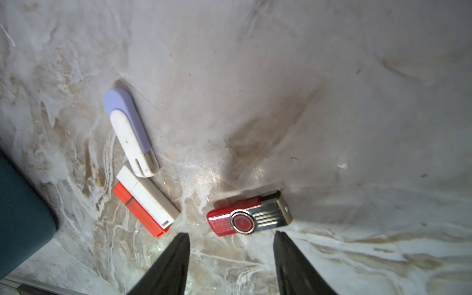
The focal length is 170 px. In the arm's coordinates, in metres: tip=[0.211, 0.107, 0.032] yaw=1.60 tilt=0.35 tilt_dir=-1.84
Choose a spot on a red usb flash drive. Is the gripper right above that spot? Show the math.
Red usb flash drive: at (245, 216)
Going straight down, the gripper lands at: (238, 227)
Offset right in the image ≈ 0.003 m
Offset up in the image ≈ 0.010 m
Image right, in the arm's axes = (cos(yaw), sin(yaw)) = (cos(1.60), sin(1.60)) = (-0.029, 1.000)
Image up, in the arm's axes = (-sin(yaw), cos(yaw)) = (-1.000, -0.029)
Move = offset right × image right + offset up × image up = 0.003 × (-0.029, 1.000) + 0.010 × (-1.000, -0.029) = (-0.010, 0.003) m
Goal = tip + move = (0.211, 0.107) + (-0.010, 0.003) = (0.201, 0.110) m
Distance to move = √((-0.010)² + 0.003²) = 0.010 m
Lined up (within 0.02 m)? 0.010 < 0.02, so yes
